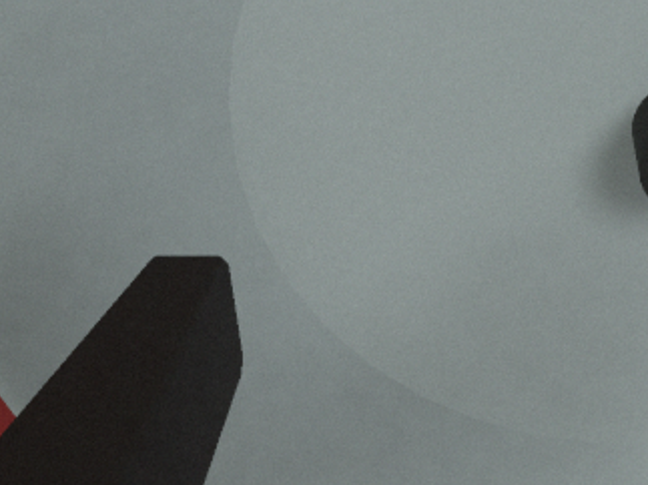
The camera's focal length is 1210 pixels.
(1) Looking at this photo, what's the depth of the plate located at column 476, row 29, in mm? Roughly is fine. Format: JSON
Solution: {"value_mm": 192}
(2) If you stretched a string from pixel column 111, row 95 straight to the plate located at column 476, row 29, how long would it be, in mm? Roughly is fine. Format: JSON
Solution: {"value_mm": 59}
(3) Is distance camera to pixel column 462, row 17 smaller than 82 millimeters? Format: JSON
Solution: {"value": false}
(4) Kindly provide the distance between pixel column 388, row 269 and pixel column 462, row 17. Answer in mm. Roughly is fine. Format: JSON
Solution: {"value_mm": 51}
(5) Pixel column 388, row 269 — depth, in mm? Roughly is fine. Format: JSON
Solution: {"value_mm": 221}
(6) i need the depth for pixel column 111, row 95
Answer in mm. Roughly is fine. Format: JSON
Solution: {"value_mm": 201}
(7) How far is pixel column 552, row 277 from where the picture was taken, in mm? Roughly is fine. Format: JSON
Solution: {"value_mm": 217}
